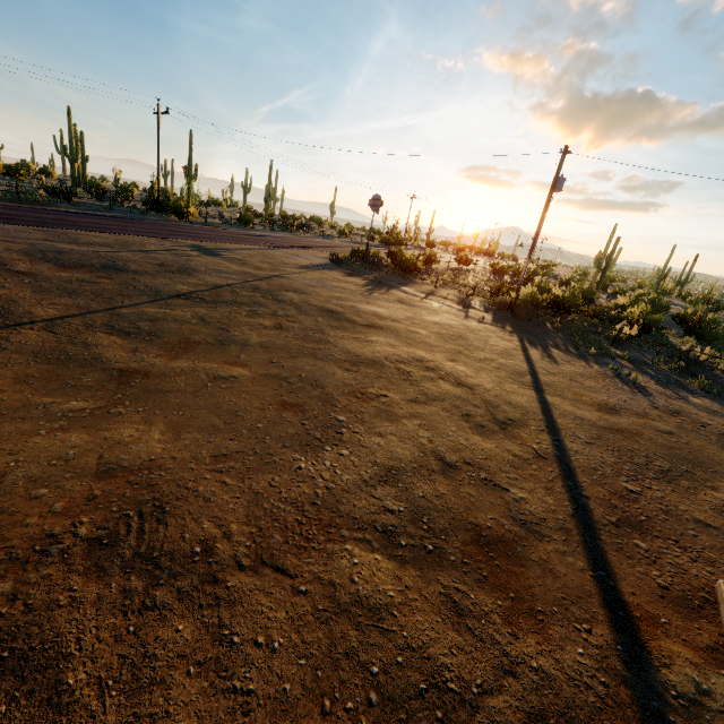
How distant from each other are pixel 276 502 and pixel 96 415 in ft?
10.0

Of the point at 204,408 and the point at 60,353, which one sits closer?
the point at 204,408

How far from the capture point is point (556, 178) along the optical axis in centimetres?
1842

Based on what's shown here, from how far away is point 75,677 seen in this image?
96.3 inches

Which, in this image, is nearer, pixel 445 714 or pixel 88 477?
pixel 445 714

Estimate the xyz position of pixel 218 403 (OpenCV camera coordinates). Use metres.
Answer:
(-2.40, 0.69, 6.08)

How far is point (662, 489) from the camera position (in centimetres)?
616

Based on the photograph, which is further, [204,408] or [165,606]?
[204,408]

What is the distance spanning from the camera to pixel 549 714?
9.12ft

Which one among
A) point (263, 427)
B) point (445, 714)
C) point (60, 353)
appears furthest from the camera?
point (60, 353)

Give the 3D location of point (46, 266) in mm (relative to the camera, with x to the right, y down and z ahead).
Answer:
(-9682, -2938, 11125)

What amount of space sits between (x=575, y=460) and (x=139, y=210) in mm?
33675

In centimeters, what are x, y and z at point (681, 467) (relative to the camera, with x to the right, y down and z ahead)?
(622, 206, 704)

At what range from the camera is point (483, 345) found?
40.9 feet

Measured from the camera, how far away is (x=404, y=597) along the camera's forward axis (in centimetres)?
345

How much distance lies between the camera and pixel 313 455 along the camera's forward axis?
208 inches

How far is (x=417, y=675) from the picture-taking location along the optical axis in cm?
286

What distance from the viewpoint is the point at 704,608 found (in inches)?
158

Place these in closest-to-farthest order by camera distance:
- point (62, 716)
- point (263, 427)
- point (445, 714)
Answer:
point (62, 716)
point (445, 714)
point (263, 427)

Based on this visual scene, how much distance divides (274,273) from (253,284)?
2968 mm

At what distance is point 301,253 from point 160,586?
24230mm

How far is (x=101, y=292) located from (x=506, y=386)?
37.0 ft

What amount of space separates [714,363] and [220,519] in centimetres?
2321
